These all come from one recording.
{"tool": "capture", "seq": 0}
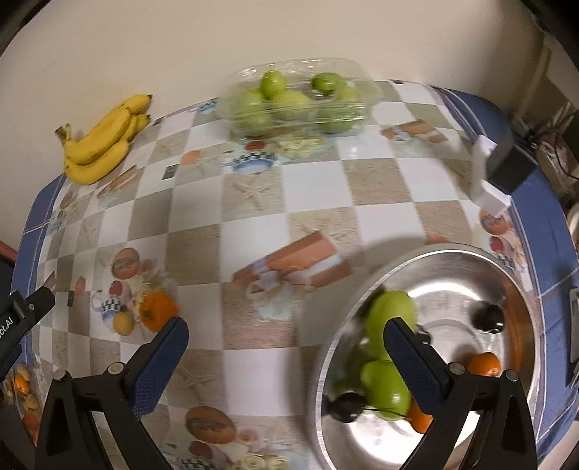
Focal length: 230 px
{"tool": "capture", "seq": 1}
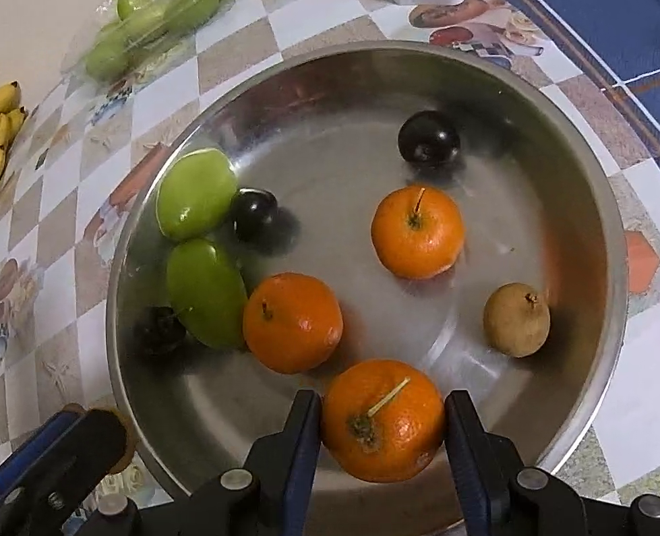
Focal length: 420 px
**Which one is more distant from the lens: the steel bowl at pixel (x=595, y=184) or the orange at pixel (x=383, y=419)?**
The steel bowl

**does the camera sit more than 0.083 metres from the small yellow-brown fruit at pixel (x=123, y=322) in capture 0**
Yes

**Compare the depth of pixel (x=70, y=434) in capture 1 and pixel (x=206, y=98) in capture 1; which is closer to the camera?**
Pixel (x=70, y=434) in capture 1

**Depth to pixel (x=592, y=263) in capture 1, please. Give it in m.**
0.12 metres

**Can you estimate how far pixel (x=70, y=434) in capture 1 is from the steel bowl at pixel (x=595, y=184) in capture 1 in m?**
0.20 metres

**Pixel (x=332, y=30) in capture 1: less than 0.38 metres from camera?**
Yes

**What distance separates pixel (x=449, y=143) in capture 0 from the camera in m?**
0.24 metres

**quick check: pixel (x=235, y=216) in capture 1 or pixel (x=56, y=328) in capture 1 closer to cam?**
Pixel (x=235, y=216) in capture 1

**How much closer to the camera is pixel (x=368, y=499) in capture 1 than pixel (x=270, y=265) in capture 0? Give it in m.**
0.06 metres

